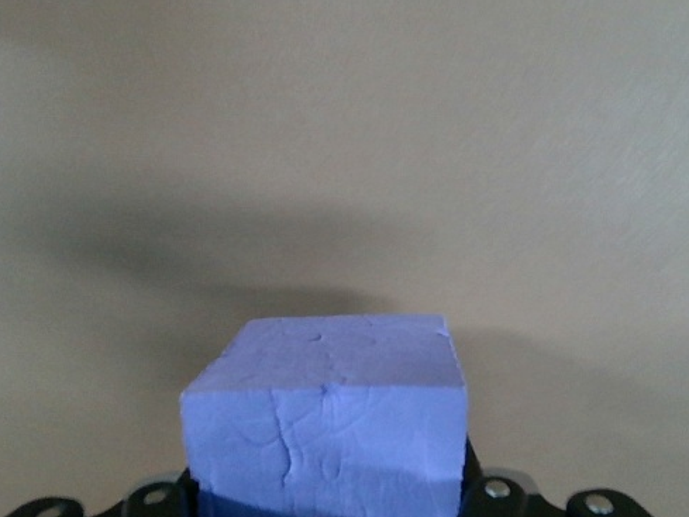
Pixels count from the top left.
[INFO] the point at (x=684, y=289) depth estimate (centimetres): 19.7
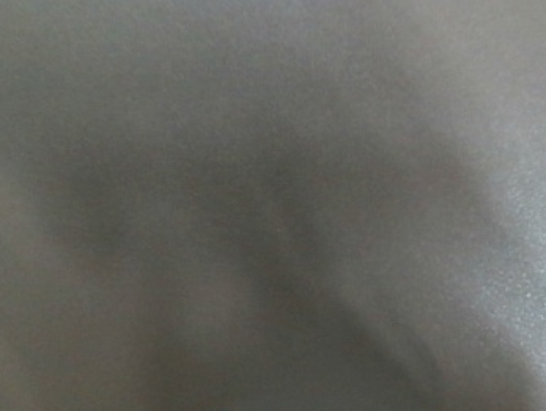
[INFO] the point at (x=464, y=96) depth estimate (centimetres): 14.9
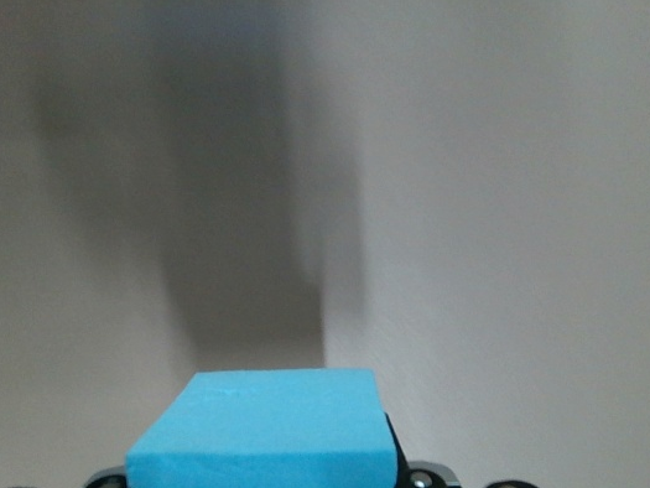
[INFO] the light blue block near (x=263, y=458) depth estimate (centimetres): 9.9
